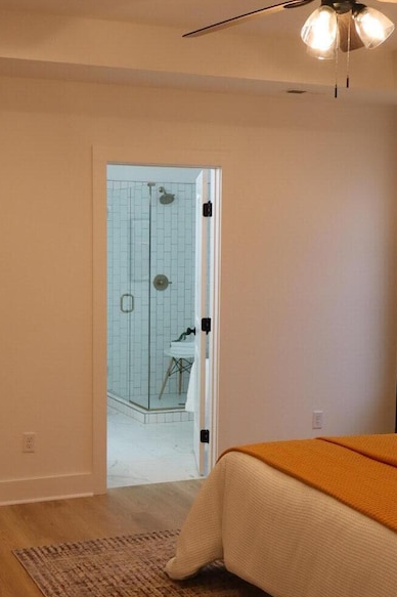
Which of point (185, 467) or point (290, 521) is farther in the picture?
point (185, 467)

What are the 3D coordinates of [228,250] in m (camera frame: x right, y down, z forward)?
(0.19, -0.30, 5.54)

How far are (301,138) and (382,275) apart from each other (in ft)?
3.63

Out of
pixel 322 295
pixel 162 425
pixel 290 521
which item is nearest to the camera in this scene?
pixel 290 521

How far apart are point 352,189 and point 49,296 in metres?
2.19

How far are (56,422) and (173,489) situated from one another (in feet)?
2.86

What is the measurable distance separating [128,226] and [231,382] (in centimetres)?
304

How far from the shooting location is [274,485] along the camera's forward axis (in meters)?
3.42

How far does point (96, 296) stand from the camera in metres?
5.18

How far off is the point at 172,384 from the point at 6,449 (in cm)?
337

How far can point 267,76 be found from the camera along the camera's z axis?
5.13 metres

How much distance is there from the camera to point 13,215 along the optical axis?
16.3 feet

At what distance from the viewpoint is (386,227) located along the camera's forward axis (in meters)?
6.04

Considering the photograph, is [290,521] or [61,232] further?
[61,232]

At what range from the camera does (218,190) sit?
217 inches

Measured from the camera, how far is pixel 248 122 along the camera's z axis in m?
5.56

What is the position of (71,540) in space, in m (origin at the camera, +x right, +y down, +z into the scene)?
(-0.65, 1.24, 4.38)

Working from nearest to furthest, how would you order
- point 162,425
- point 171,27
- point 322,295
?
point 171,27 → point 322,295 → point 162,425

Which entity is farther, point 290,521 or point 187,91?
point 187,91

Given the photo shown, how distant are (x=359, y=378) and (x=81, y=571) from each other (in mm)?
2750

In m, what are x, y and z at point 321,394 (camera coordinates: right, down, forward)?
(0.83, 0.65, 5.90)

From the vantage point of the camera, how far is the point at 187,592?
3.70 meters

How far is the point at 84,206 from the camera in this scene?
513 centimetres
